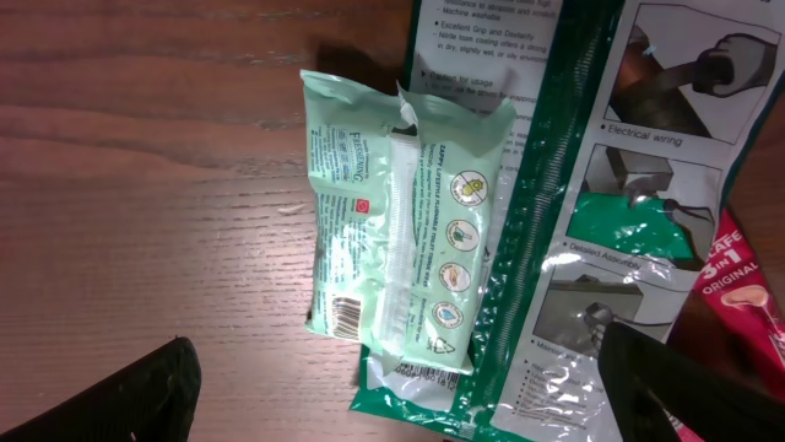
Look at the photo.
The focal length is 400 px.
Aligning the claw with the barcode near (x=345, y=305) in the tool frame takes 0.020 metres left and 0.038 metres down.
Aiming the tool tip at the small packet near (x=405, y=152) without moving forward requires 0.005 metres right and 0.035 metres up.
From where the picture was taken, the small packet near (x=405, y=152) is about 0.138 metres away.
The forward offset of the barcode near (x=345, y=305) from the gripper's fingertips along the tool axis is 0.074 metres.
